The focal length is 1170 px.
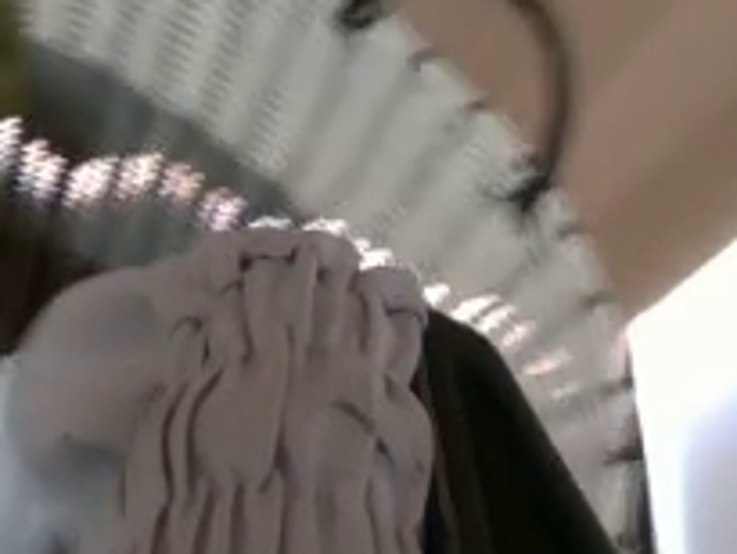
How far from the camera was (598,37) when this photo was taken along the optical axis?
1.003m

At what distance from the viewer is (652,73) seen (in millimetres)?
1017

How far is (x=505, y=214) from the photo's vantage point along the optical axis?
56.5 centimetres

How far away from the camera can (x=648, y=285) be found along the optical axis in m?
1.186

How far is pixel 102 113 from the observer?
68.6cm

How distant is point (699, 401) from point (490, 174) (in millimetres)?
532

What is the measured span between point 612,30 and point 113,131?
1.572 feet

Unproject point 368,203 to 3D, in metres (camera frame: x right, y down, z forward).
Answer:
(-0.001, -0.037, 0.622)

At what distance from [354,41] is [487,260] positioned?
4.98 inches

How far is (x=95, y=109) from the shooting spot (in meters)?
0.685

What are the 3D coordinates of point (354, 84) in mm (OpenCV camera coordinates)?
(-8, -95, 602)

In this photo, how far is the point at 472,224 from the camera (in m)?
0.580

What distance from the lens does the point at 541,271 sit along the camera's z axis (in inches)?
21.91

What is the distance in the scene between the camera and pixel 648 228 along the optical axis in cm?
113.0

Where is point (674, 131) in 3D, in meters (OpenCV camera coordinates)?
(0.261, -0.123, 1.050)
